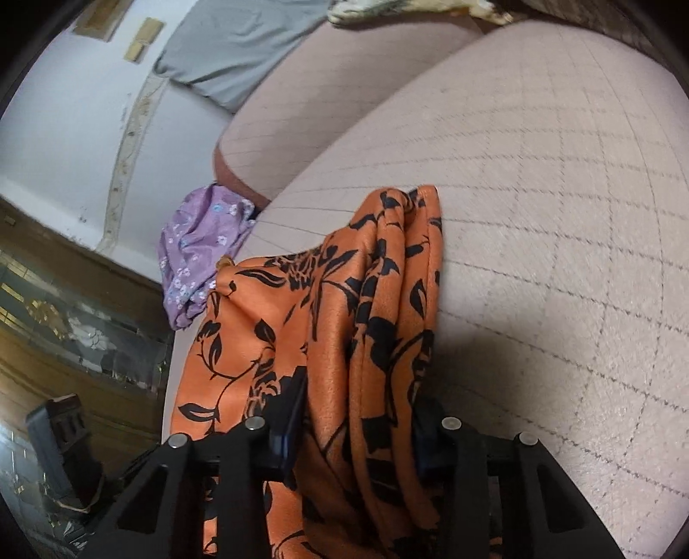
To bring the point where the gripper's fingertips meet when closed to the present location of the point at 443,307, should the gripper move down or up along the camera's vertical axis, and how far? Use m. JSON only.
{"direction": "up", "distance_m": 0.033}

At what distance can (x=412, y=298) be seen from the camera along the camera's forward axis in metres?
0.11

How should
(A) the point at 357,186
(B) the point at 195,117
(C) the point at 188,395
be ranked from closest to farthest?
(C) the point at 188,395 < (A) the point at 357,186 < (B) the point at 195,117

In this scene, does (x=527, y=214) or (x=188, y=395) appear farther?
(x=188, y=395)

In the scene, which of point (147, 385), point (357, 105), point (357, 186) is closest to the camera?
point (357, 186)

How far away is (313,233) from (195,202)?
451mm

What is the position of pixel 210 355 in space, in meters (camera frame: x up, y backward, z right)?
(-0.040, -0.176, -0.104)

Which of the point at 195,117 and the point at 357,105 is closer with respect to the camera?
the point at 357,105

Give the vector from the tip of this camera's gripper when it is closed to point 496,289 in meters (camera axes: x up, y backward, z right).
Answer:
(0.044, -0.001, 0.080)

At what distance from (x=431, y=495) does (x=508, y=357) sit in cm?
7.5

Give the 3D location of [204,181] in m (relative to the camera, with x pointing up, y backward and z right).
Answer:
(0.444, -0.792, -0.530)

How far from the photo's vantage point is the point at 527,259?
0.12 metres

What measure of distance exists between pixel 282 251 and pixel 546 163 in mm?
324

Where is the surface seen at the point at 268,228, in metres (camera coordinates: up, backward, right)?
(0.135, -0.457, -0.149)

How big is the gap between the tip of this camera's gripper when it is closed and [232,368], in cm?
9.3

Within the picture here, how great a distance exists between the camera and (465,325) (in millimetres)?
135

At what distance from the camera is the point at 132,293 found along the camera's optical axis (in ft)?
3.29

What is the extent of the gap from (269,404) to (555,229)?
0.17m

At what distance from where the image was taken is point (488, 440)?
0.07 metres

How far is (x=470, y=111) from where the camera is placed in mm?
194

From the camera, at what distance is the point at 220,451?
2.61 inches

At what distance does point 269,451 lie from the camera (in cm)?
7.0

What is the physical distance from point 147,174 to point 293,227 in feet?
2.87

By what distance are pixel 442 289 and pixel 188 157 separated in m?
0.97

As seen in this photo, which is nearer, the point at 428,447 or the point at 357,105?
the point at 428,447

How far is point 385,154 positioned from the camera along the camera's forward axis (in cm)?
27.2

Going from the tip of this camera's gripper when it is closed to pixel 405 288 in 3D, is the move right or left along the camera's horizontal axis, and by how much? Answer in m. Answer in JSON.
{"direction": "right", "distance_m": 0.024}
